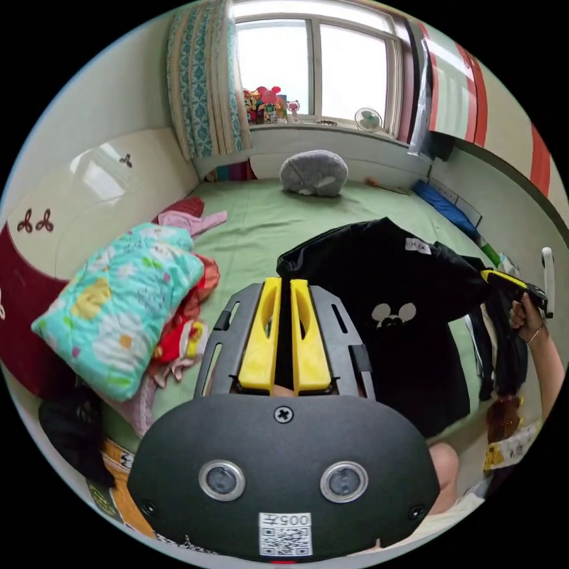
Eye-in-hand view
The actual distance between point (281, 185) and point (253, 432) is close to 132.0 centimeters.
The camera's distance to point (168, 324) is greater than its distance to point (253, 432) by 31.4 centimeters.
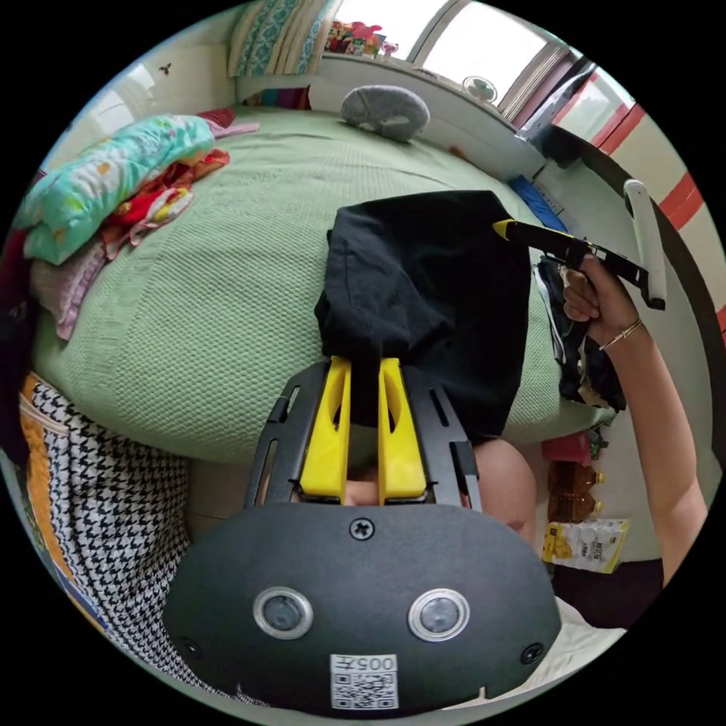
The actual distance between point (287, 276) and point (271, 373) is close to 13.1 centimeters.
The camera's distance to point (326, 203) is greater than its distance to point (231, 394) by 10.5 centimeters.
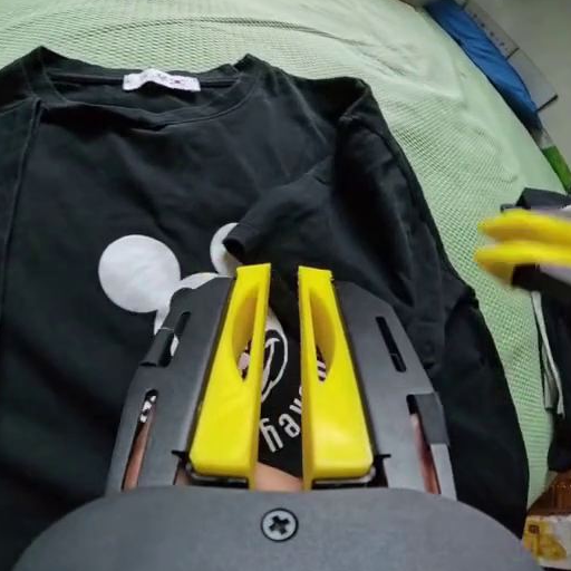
The actual distance between point (139, 390) and point (486, 334) is close to 32.0 centimeters.
The camera's distance to point (486, 334) is greater than its distance to point (139, 390) by 20.6 centimeters.
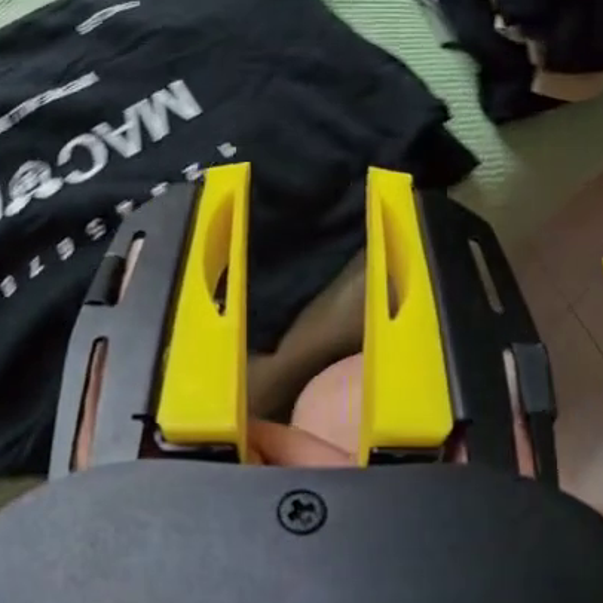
The actual distance between point (544, 513) and point (510, 109) is close to 32.3 centimeters.
The camera's distance to point (547, 112) is greater than its distance to point (544, 513) by 25.7 centimeters.
